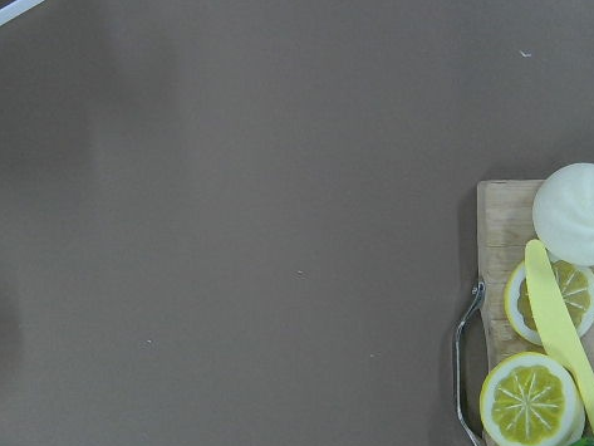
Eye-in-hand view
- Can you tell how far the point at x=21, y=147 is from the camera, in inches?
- Roughly 14 in
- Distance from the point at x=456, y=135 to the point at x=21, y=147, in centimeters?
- Roughly 27 cm
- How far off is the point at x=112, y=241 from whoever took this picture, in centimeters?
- Roughly 36 cm
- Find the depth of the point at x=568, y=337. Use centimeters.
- Roughly 35 cm
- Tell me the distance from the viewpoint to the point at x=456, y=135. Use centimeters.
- Roughly 37 cm
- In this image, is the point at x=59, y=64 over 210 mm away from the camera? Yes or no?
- Yes
